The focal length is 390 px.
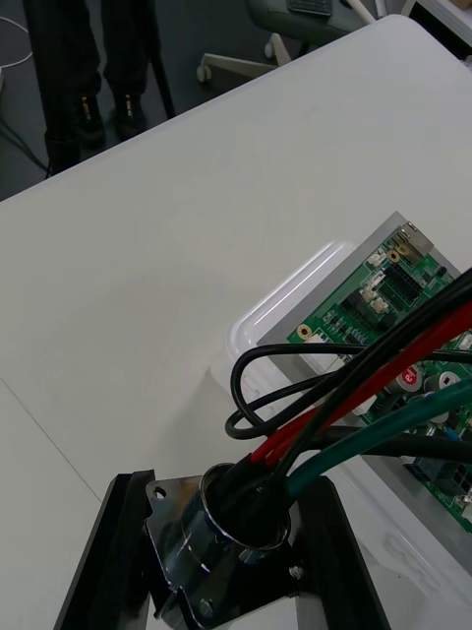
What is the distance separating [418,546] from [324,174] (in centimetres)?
40.5

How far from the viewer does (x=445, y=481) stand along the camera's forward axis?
0.672 ft

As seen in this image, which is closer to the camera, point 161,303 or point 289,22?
point 161,303

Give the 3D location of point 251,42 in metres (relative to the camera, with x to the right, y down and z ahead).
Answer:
(0.078, -1.138, 1.604)

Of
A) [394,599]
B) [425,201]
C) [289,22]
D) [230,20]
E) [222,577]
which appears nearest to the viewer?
[222,577]

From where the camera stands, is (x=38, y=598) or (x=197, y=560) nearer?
(x=197, y=560)

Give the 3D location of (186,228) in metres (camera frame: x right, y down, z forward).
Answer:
(-0.049, -0.090, 0.409)

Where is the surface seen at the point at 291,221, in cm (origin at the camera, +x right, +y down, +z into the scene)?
(6.8, -10.5, 44.5)

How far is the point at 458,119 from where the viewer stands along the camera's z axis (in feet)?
1.963

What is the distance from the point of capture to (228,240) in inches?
16.38

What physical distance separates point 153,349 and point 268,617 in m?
0.234

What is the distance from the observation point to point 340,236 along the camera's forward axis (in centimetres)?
45.4

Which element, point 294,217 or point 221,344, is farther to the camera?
point 294,217

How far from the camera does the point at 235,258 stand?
1.346 feet

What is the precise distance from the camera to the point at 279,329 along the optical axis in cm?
22.8

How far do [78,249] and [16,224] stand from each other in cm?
6.2

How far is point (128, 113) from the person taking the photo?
1.229 metres

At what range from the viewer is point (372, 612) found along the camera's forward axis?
2.53 inches

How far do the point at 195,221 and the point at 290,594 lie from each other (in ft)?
1.216

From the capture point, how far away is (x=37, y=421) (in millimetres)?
311

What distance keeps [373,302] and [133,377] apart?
0.211 meters

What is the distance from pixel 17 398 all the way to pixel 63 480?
0.253ft

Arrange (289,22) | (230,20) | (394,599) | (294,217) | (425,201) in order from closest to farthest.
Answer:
(394,599) → (294,217) → (425,201) → (289,22) → (230,20)
